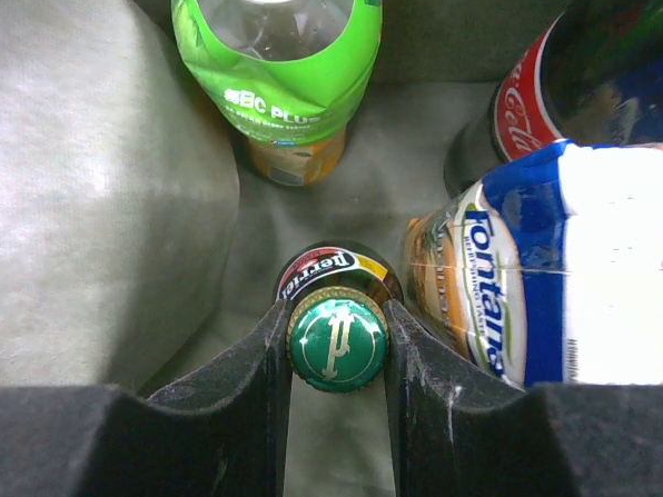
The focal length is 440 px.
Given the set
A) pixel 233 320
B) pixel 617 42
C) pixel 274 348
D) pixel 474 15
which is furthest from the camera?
pixel 233 320

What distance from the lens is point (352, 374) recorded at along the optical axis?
11.0 centimetres

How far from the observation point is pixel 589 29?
0.482 ft

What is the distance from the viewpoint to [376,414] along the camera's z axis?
0.31 metres

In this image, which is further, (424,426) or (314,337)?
(314,337)

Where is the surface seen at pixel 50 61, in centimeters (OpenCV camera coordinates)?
(-7.9, -5.2, 12.4)

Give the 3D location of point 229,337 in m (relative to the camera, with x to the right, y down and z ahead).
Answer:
(-0.070, 0.062, 0.302)

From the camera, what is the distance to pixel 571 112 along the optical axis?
153mm

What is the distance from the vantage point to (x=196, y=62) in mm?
133

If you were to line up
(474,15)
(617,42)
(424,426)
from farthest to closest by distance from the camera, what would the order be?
1. (474,15)
2. (617,42)
3. (424,426)

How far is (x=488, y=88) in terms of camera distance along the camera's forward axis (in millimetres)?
302

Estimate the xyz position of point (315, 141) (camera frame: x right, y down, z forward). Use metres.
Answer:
(-0.007, -0.044, 0.180)

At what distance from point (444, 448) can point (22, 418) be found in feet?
0.16

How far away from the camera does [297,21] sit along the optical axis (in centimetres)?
11.0

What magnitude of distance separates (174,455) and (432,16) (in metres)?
0.23

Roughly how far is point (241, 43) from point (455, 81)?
0.22 m

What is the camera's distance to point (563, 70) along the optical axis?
0.15 metres

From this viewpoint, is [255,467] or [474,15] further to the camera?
[474,15]

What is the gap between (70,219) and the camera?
4.67 inches

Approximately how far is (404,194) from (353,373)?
0.703 ft

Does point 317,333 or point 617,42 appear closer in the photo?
point 317,333

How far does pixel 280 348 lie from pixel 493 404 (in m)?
0.06

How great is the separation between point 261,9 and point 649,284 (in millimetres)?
103
